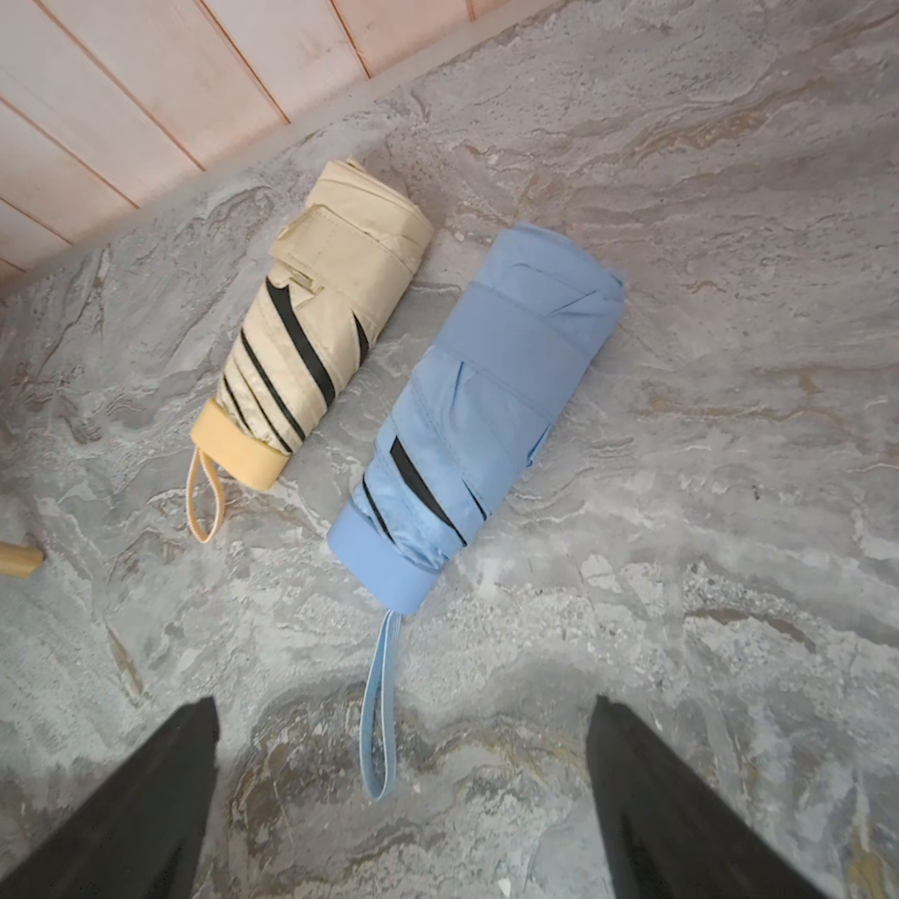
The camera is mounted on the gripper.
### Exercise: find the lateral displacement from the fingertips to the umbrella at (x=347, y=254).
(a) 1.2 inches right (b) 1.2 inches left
(b)

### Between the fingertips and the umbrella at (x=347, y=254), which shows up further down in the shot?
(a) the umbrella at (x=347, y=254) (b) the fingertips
(b)

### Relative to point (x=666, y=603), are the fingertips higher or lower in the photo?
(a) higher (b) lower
(b)

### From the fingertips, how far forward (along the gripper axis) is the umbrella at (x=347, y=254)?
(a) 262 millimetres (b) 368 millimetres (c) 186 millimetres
(c)

